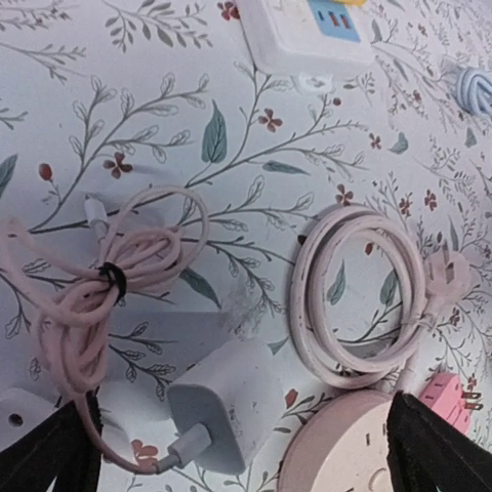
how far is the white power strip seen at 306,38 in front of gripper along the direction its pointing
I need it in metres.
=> 0.137 metres.
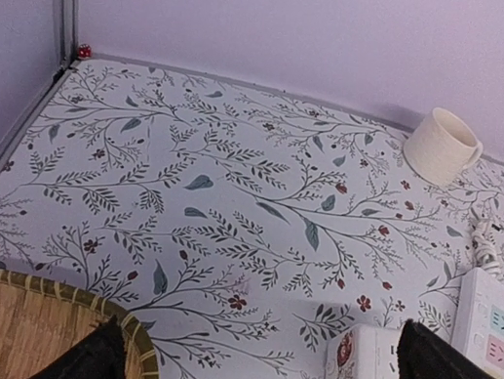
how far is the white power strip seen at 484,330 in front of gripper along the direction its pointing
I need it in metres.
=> 0.118 metres.
